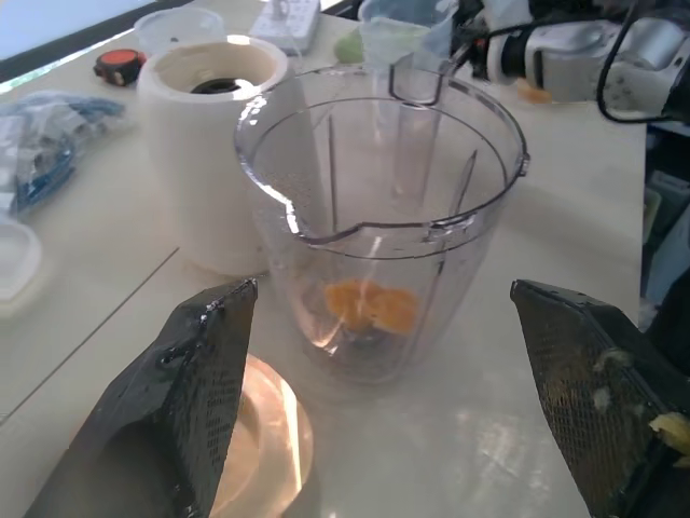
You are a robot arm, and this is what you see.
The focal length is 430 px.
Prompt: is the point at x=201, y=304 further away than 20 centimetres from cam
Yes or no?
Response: No.

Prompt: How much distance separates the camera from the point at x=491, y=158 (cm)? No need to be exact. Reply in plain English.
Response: Looks like 21 centimetres.

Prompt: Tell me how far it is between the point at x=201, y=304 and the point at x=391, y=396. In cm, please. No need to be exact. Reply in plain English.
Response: About 25 centimetres.

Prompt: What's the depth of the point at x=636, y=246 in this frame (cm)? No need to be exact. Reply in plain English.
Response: Looks like 40 centimetres.

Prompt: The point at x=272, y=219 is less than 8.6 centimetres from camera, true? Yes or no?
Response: No.

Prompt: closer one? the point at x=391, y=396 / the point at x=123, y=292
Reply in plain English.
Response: The point at x=391, y=396 is nearer.

